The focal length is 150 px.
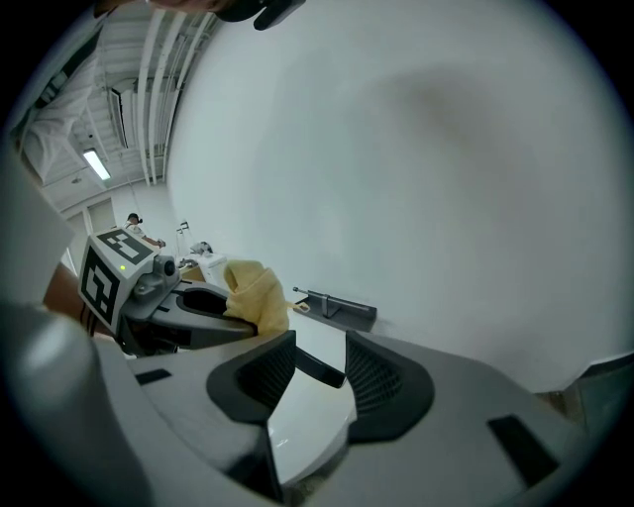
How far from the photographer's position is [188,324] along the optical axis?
10.1 cm

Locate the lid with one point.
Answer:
[308, 416]

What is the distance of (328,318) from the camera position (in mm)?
470

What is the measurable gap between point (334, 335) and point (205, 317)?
1.259ft

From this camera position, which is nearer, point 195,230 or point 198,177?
point 198,177

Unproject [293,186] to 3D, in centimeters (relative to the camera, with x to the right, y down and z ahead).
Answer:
(-8.6, -23.8, 47.9)

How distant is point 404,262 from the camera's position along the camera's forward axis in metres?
0.36

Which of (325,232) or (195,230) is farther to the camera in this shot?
(195,230)

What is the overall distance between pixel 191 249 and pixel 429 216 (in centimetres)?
181.6

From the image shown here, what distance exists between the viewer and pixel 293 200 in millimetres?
501

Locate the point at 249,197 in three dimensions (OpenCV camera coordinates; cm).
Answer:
(-33.0, -27.9, 64.4)

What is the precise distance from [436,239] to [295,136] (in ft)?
1.63

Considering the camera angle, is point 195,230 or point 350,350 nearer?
point 350,350

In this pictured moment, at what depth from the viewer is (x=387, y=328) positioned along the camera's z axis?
0.46 m

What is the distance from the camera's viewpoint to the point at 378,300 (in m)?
0.44

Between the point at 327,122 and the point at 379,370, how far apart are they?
0.50 meters

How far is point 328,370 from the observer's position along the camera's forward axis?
0.32 m

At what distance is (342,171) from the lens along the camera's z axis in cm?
36.8

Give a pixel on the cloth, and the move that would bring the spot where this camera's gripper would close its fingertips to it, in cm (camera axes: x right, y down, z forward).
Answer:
(255, 291), offset (-5.1, -2.1, 2.2)
